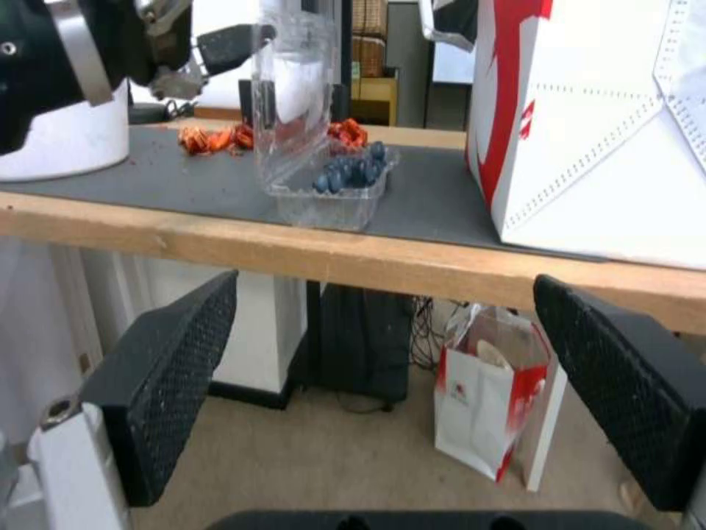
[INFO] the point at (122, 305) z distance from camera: 1220 millimeters.
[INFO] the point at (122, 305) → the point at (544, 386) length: 1360 millimeters.
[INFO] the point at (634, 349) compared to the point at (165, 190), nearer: The point at (634, 349).
